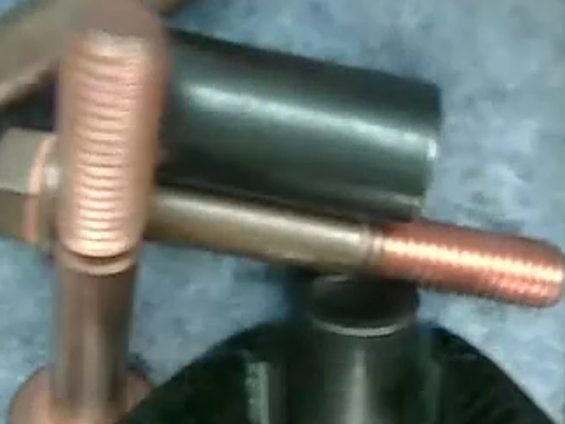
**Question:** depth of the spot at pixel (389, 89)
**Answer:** About 0.091 metres

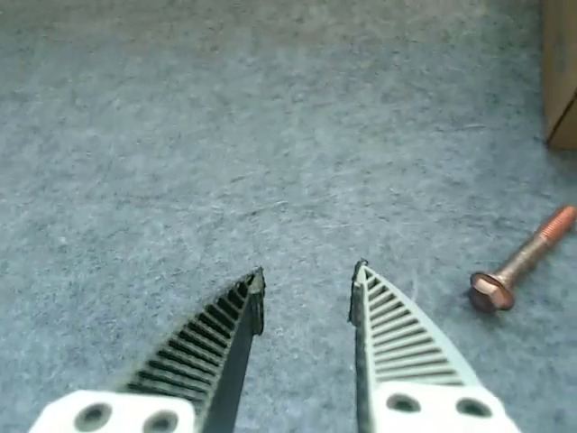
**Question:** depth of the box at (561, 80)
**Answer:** About 0.229 metres

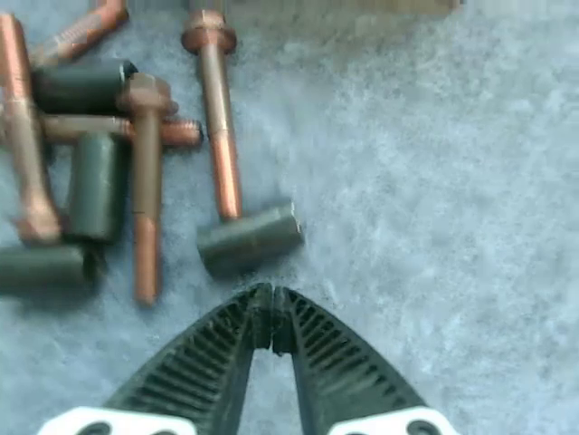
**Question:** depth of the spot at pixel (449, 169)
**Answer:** About 0.151 metres

